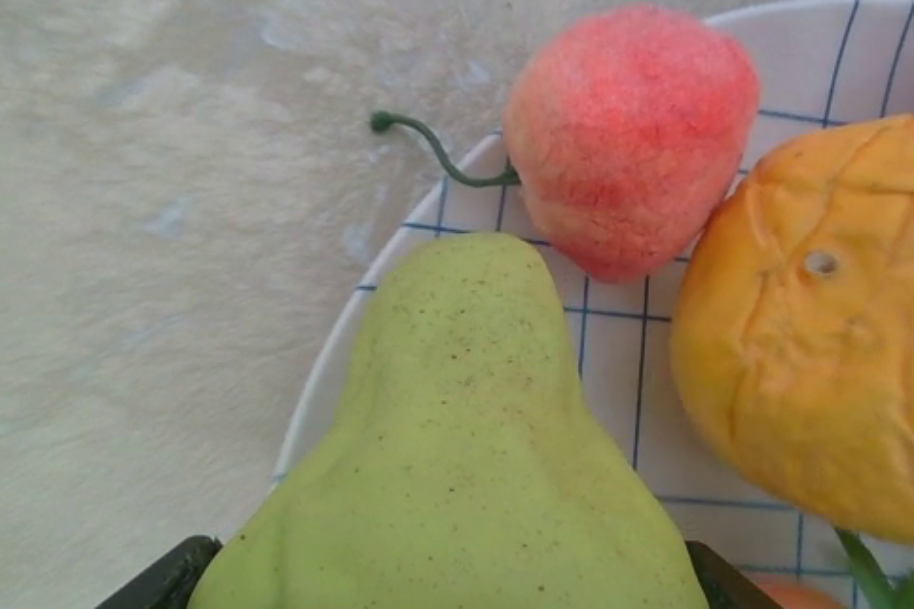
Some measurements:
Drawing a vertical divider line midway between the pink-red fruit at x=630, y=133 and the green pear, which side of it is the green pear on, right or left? Left.
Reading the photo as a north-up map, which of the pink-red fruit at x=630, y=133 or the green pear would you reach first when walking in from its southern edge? The green pear.
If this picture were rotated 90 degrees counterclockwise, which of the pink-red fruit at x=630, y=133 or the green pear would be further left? The pink-red fruit.
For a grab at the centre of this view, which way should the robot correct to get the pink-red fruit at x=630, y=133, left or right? Right.
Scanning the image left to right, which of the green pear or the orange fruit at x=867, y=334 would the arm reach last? The orange fruit.
